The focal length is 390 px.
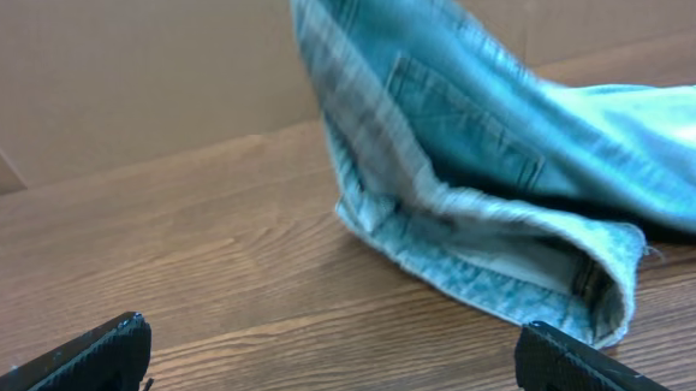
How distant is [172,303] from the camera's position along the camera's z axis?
0.340 m

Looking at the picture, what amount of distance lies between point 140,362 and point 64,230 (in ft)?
1.622

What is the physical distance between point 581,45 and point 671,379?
1.877 ft

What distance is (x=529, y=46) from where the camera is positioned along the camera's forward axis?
2.046 feet

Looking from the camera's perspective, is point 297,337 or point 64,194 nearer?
point 297,337

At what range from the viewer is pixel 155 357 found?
0.296 metres

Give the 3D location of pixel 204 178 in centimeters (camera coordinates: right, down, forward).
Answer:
(-19.4, -2.3, 52.4)

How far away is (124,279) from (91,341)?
0.356 metres

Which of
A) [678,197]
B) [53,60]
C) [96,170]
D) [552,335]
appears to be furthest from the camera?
[96,170]

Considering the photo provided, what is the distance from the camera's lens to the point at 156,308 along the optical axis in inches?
13.35

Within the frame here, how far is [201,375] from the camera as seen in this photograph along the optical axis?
276mm

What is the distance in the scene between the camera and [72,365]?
67 mm

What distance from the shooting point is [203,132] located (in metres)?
0.602

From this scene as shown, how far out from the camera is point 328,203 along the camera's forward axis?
0.424m

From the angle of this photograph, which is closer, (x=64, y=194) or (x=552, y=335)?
(x=552, y=335)

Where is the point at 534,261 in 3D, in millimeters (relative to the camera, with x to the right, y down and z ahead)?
(139, 49, 294)

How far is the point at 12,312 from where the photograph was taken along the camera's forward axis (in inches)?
14.48

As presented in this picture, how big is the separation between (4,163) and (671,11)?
1.066 metres

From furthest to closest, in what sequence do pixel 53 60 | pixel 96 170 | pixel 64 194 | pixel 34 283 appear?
pixel 96 170, pixel 64 194, pixel 53 60, pixel 34 283

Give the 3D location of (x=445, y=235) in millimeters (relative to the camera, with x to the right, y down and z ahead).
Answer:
(78, 32, 314)

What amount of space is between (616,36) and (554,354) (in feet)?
2.427

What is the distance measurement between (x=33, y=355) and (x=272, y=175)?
0.968ft

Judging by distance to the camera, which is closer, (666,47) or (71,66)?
(71,66)
